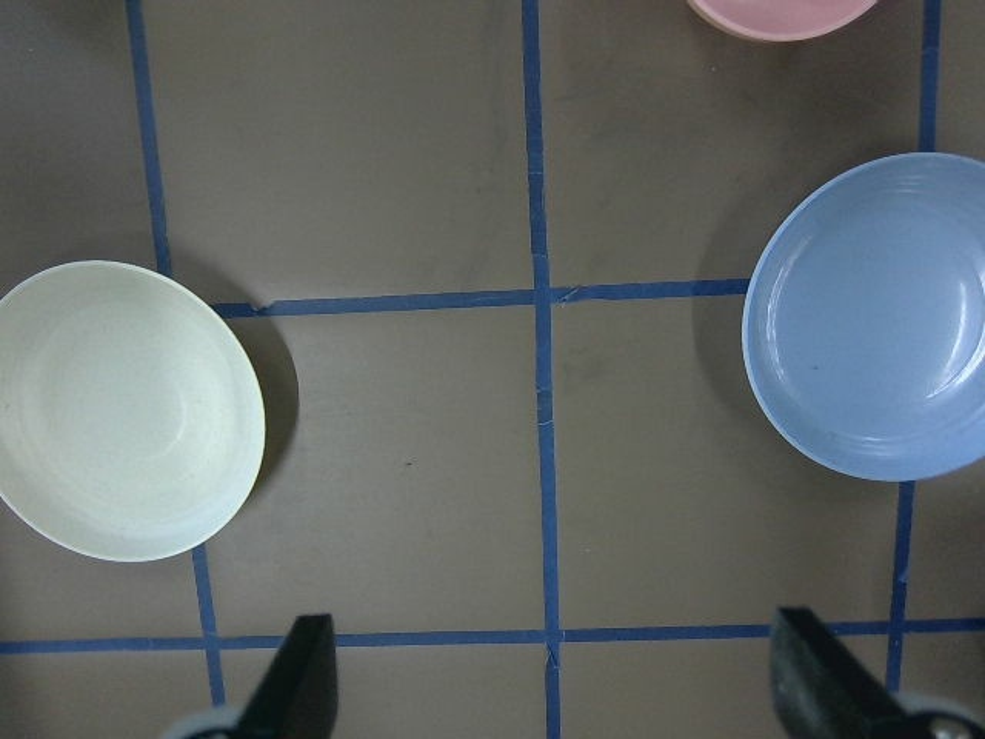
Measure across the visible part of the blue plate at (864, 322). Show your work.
Real size ≈ 19.1 cm
Edge pixels: (863, 165), (863, 476)
Size in pixels = 476 − 165 = 311 px
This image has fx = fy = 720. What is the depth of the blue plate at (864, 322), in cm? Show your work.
Depth = focal length × real size / size in pixels = 720 × 19.1 / 311 = 44.2 cm
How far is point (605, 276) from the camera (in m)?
0.460
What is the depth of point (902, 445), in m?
0.458
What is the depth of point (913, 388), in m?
0.459
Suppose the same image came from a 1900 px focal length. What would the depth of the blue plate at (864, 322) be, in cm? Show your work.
Depth = focal length × real size / size in pixels = 1900 × 19.1 / 311 = 116.7 cm
